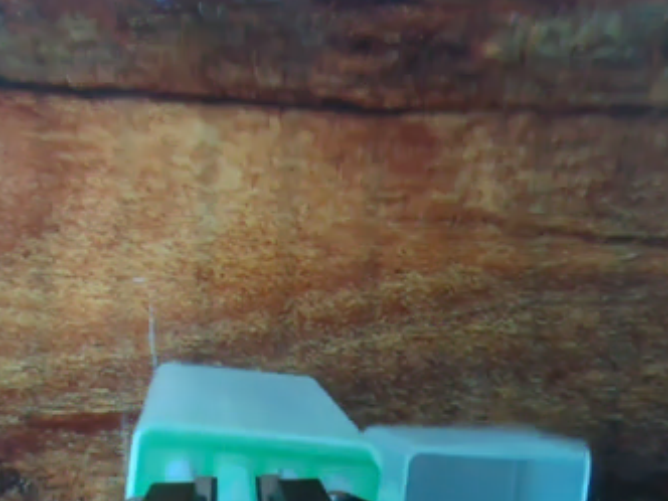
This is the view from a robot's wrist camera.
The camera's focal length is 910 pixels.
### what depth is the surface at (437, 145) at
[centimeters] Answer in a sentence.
It's about 44.4 centimeters away.

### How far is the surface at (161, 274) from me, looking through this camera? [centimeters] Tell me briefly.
43.5 centimeters, roughly.

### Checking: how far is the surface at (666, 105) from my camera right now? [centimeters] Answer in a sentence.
Its depth is about 45.4 centimeters.

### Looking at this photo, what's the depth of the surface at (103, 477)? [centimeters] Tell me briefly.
Approximately 44.0 centimeters.

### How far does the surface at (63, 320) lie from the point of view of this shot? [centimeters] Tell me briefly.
Roughly 43.2 centimeters from the viewpoint.

